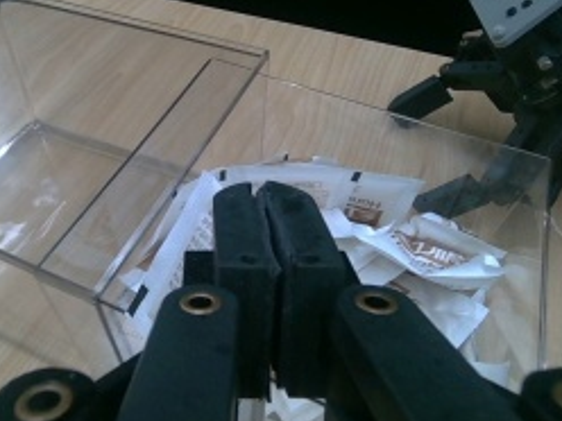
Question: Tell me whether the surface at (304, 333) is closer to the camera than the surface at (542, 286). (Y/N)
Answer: Y

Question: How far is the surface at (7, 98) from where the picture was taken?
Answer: 0.327 m

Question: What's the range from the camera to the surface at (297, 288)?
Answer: 0.080 m

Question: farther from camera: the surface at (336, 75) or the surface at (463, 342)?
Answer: the surface at (336, 75)

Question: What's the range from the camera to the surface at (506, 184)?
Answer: 0.249 m

